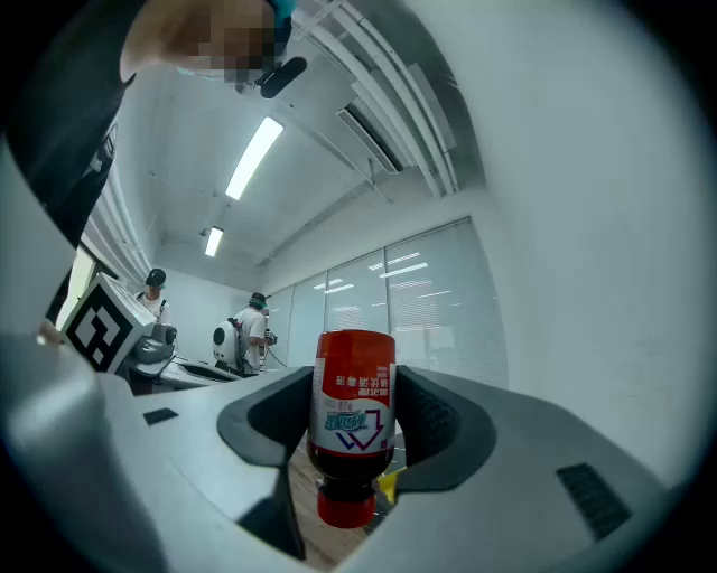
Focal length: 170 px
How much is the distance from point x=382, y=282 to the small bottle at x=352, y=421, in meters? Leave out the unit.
2.01
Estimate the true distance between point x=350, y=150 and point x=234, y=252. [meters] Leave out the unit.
3.92
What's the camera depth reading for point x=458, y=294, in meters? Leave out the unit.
1.44
